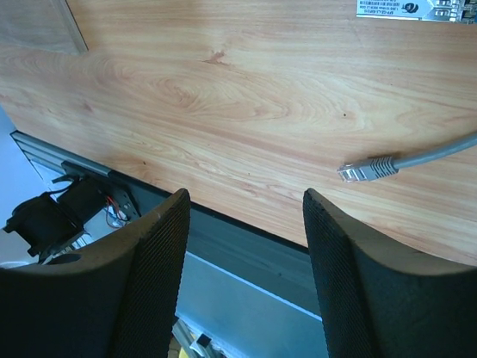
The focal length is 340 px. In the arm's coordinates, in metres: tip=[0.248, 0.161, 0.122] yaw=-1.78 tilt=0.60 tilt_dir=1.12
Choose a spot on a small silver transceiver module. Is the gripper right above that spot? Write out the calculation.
Small silver transceiver module: at (462, 7)
Spot straight below the gripper: (340, 87)
Offset right in the picture ≈ 0.051 m
Offset up in the picture ≈ 0.064 m
Picture right, in the arm's axes = (cos(yaw), sin(yaw)) = (cos(-1.78), sin(-1.78)) = (-0.208, -0.978)
Picture up, in the arm's axes = (-sin(yaw), cos(yaw)) = (0.978, -0.208)
Move = offset right × picture right + offset up × picture up = 0.051 × (-0.208, -0.978) + 0.064 × (0.978, -0.208) = (0.052, -0.063) m
Goal = tip + move = (0.248, 0.161) + (0.052, -0.063) = (0.300, 0.098) m
Distance to move = √(0.052² + (-0.063)²) = 0.082 m
Lined up (within 0.02 m)? 0.082 ≥ 0.02, so no
